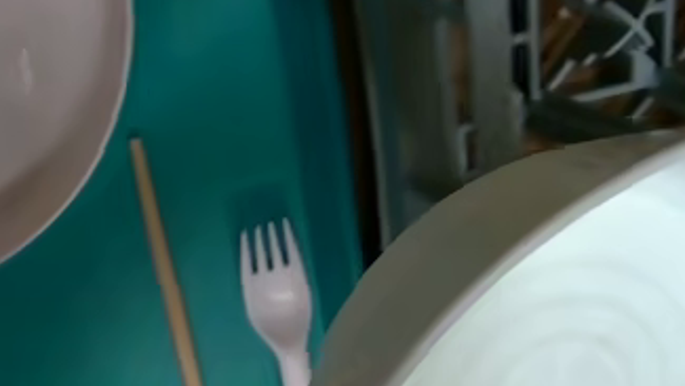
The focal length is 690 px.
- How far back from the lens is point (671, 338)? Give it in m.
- 0.127 m
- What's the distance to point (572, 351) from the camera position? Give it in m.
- 0.125 m
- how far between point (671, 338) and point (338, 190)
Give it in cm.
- 13.9 cm
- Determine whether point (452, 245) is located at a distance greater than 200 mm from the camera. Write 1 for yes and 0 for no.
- 0
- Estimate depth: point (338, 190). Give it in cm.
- 24.8 cm
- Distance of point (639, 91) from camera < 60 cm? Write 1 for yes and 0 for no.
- 1
